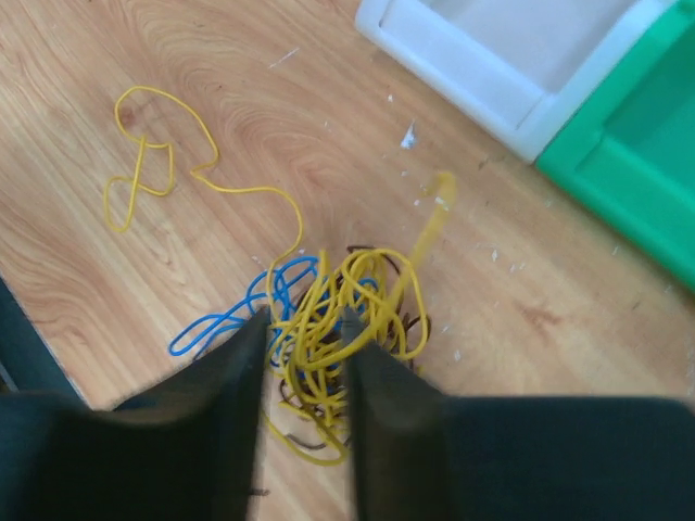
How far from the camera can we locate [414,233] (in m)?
0.249

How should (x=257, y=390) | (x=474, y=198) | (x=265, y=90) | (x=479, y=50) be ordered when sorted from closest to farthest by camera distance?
(x=257, y=390) < (x=479, y=50) < (x=474, y=198) < (x=265, y=90)

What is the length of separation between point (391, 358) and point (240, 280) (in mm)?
164

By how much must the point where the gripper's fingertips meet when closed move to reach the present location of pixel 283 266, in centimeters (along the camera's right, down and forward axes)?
(-2.1, -1.6, 9.8)

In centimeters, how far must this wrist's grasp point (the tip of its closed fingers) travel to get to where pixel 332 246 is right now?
10.5

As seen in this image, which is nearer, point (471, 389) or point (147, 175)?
point (471, 389)

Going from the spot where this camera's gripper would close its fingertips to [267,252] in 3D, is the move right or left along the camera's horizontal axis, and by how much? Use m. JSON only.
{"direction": "left", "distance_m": 0.031}

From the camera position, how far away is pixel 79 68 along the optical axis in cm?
29.3

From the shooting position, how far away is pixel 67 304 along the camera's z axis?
0.254 metres

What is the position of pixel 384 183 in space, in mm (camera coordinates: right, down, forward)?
(20, -42, 257)

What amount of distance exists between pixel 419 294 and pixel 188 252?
0.421ft

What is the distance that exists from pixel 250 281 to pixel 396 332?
0.083 meters

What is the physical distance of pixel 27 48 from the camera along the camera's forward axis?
0.300 metres

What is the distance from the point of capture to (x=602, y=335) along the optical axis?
0.230m

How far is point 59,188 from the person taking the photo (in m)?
0.273

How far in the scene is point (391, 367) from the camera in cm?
9.5

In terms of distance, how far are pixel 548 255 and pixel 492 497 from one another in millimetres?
230

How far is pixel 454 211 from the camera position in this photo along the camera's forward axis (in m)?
0.250

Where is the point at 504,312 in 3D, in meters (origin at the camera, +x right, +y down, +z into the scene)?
(0.078, 0.026, 0.236)

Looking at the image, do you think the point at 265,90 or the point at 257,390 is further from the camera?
the point at 265,90

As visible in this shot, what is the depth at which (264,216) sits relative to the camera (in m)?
0.258

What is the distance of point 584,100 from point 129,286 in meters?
0.242

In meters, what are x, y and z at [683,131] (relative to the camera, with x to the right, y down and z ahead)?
(0.175, -0.067, 0.249)

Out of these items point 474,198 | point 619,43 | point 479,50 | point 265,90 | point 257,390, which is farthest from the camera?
point 265,90

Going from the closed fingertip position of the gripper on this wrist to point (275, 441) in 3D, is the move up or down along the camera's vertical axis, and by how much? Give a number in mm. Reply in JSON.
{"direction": "down", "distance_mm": 70}

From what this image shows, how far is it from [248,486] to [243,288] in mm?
155

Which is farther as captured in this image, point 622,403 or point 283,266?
point 283,266
